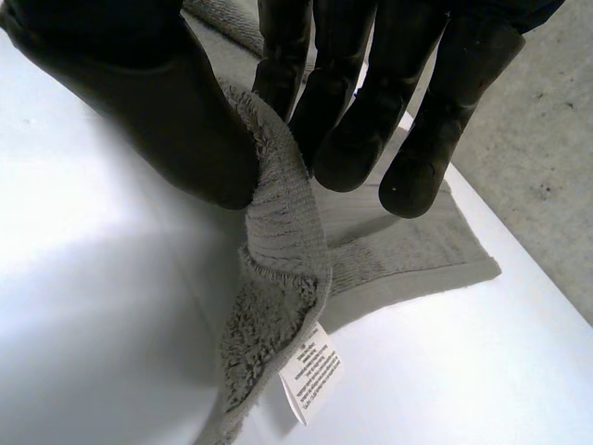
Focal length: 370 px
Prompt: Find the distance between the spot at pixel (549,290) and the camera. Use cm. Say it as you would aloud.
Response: Fifty centimetres

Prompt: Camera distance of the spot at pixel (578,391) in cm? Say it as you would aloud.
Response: Thirty-five centimetres

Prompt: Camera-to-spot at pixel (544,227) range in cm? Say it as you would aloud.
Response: Fifty-three centimetres

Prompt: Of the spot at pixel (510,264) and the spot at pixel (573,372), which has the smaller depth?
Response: The spot at pixel (573,372)

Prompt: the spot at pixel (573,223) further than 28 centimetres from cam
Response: Yes

